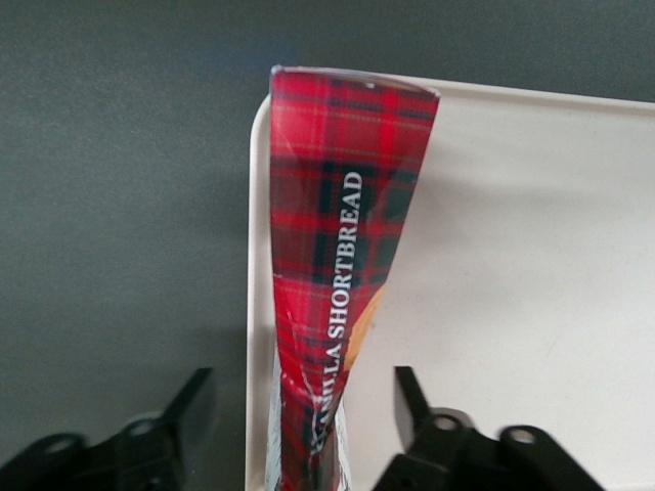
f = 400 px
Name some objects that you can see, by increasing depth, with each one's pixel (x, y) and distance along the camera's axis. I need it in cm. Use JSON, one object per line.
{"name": "red plaid shortbread package", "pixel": [348, 148], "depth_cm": 8.6}
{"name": "white plastic tray", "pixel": [521, 284], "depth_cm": 23.2}

